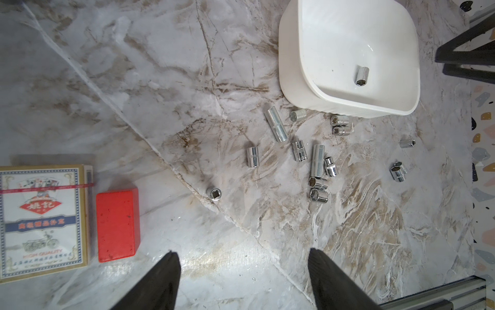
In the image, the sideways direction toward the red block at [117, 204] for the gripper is left.
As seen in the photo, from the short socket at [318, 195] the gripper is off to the left.
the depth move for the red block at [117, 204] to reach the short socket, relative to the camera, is farther
